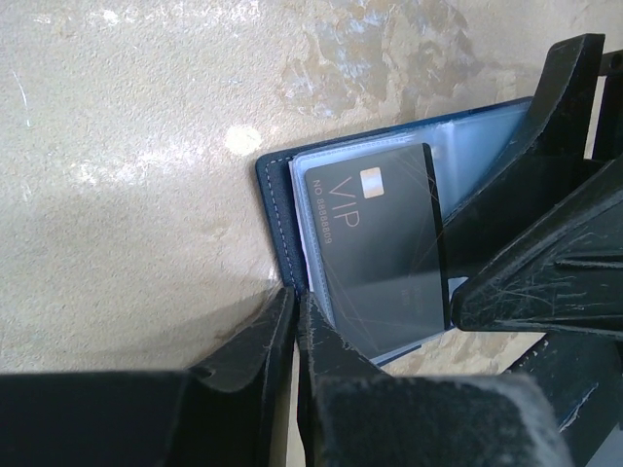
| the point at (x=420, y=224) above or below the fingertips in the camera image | above |
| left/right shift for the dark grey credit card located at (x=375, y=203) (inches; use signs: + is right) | 1.2 |
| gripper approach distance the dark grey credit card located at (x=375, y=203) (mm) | 31 |
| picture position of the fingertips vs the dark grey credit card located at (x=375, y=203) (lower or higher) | lower |
